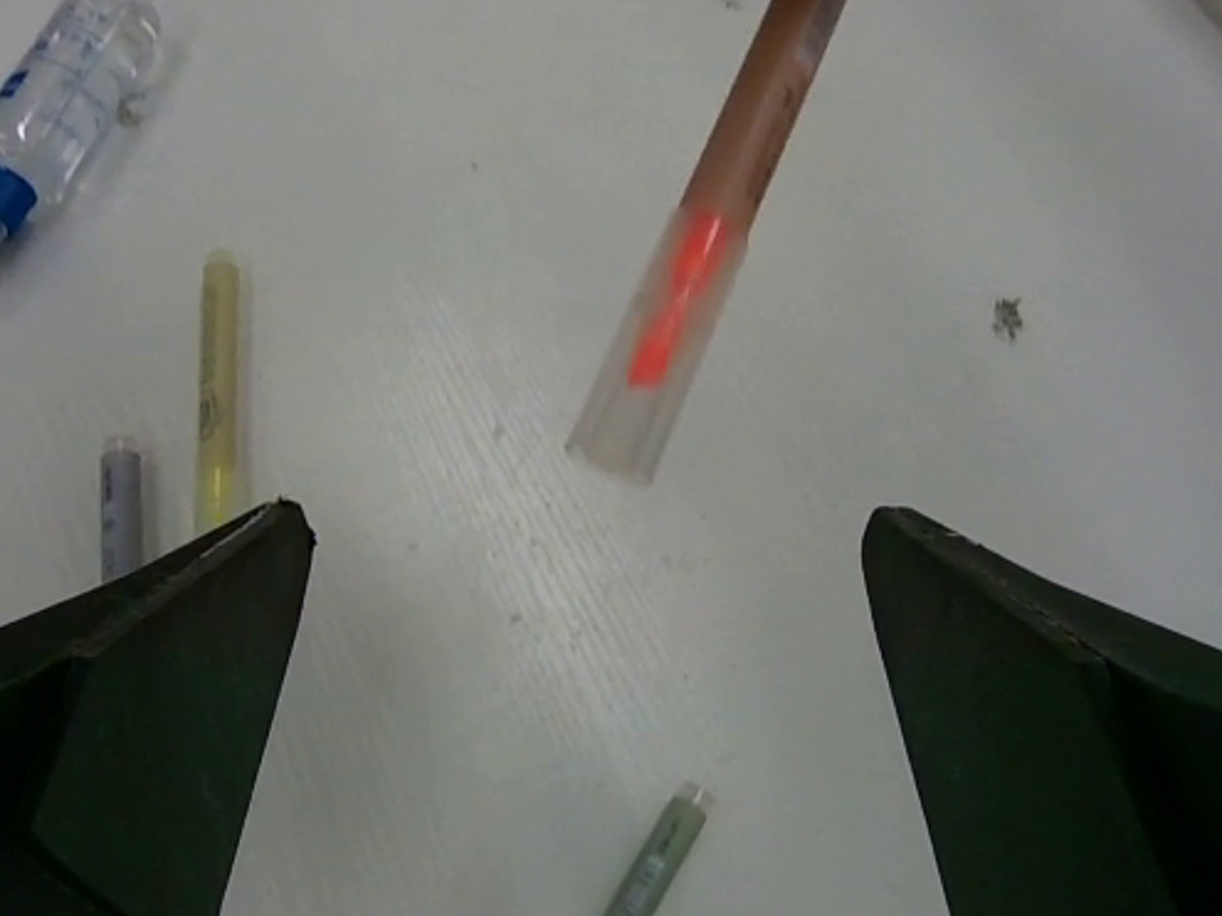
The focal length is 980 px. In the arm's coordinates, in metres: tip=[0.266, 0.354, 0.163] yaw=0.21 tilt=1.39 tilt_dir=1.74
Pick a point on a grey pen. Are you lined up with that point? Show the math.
Grey pen: at (119, 507)
Going straight down, the gripper lands at: (579, 527)
Error right in the picture ~ -0.106 m
Error up in the picture ~ 0.056 m
Picture right, in the arm's axes = (cos(yaw), sin(yaw)) = (cos(0.21), sin(0.21)) = (0.978, 0.208)
Picture up, in the arm's axes = (-sin(yaw), cos(yaw)) = (-0.208, 0.978)
Move = error right * picture right + error up * picture up = -0.106 * (0.978, 0.208) + 0.056 * (-0.208, 0.978) = (-0.115, 0.033) m
Goal = tip + move = (0.266, 0.354) + (-0.115, 0.033) = (0.151, 0.387) m
Distance to move = sqrt((-0.115)**2 + 0.033**2) = 0.120 m
Lined up (within 0.02 m)? 0.120 >= 0.02, so no
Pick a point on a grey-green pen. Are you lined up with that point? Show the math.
Grey-green pen: at (630, 914)
Going straight down, the gripper lands at: (579, 527)
Error right in the picture ~ 0.048 m
Error up in the picture ~ -0.047 m
Picture right, in the arm's axes = (cos(yaw), sin(yaw)) = (cos(0.21), sin(0.21)) = (0.978, 0.208)
Picture up, in the arm's axes = (-sin(yaw), cos(yaw)) = (-0.208, 0.978)
Move = error right * picture right + error up * picture up = 0.048 * (0.978, 0.208) + (-0.047) * (-0.208, 0.978) = (0.057, -0.036) m
Goal = tip + move = (0.266, 0.354) + (0.057, -0.036) = (0.323, 0.318) m
Distance to move = sqrt(0.057**2 + (-0.036)**2) = 0.067 m
Lined up (within 0.02 m)? 0.067 >= 0.02, so no
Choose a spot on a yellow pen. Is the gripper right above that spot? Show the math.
Yellow pen: at (218, 383)
Going straight down, the gripper lands at: (579, 527)
Error right in the picture ~ -0.086 m
Error up in the picture ~ 0.101 m
Picture right, in the arm's axes = (cos(yaw), sin(yaw)) = (cos(0.21), sin(0.21)) = (0.978, 0.208)
Picture up, in the arm's axes = (-sin(yaw), cos(yaw)) = (-0.208, 0.978)
Move = error right * picture right + error up * picture up = -0.086 * (0.978, 0.208) + 0.101 * (-0.208, 0.978) = (-0.105, 0.081) m
Goal = tip + move = (0.266, 0.354) + (-0.105, 0.081) = (0.161, 0.435) m
Distance to move = sqrt((-0.105)**2 + 0.081**2) = 0.133 m
Lined up (within 0.02 m)? 0.133 >= 0.02, so no
